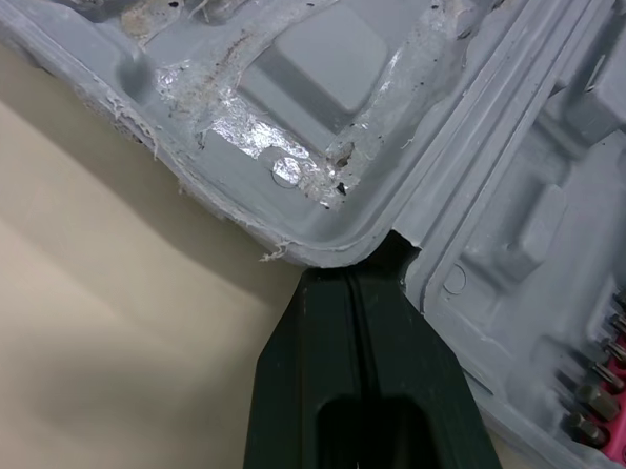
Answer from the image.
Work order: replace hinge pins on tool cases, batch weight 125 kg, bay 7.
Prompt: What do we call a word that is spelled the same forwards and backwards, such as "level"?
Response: It is called a palindrome.

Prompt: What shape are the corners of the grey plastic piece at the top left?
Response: Rounded

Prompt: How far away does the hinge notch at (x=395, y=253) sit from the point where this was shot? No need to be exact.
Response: I'd say 0.09 meters.

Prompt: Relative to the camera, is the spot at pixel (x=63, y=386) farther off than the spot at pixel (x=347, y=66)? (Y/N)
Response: N

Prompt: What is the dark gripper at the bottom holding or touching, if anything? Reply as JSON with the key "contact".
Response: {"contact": "edge of the grey plastic near the hinge"}

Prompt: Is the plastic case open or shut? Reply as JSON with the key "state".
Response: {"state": "open"}

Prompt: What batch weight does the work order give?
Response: The work order gives a batch weight of 125 kg.

